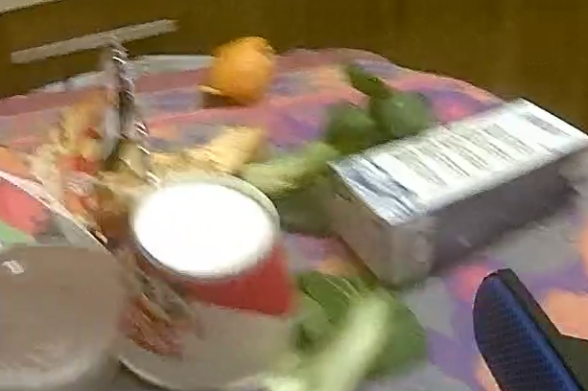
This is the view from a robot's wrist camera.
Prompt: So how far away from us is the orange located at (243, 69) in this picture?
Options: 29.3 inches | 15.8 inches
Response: 15.8 inches

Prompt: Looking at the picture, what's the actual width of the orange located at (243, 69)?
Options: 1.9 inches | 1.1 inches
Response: 1.9 inches

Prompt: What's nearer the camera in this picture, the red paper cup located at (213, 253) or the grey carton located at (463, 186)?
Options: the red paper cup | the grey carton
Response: the red paper cup

